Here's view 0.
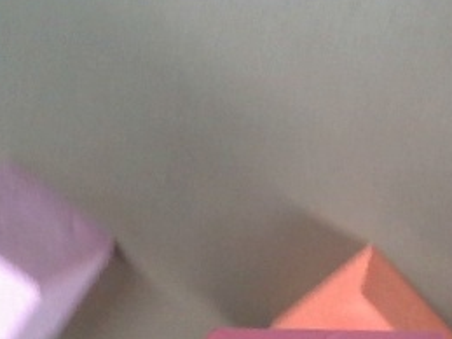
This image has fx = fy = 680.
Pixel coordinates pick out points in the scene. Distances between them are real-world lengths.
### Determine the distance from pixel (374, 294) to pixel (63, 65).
approximately 165 millimetres

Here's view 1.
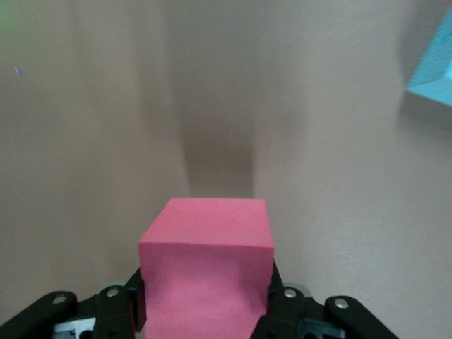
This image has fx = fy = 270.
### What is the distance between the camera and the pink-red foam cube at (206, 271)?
approximately 120 millimetres

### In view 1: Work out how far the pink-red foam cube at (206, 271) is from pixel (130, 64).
approximately 219 millimetres

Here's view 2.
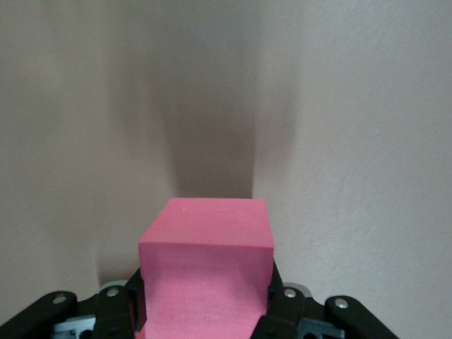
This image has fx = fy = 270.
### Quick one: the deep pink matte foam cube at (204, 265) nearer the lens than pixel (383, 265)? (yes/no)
yes

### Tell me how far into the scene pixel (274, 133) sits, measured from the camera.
approximately 206 millimetres

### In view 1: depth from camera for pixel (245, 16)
approximately 227 millimetres

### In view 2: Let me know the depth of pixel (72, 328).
approximately 101 millimetres

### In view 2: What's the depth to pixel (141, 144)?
approximately 227 millimetres

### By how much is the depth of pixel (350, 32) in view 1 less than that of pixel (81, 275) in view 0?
85 millimetres

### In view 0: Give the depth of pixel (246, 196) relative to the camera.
approximately 297 millimetres

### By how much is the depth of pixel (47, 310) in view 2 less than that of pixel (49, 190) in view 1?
212 millimetres

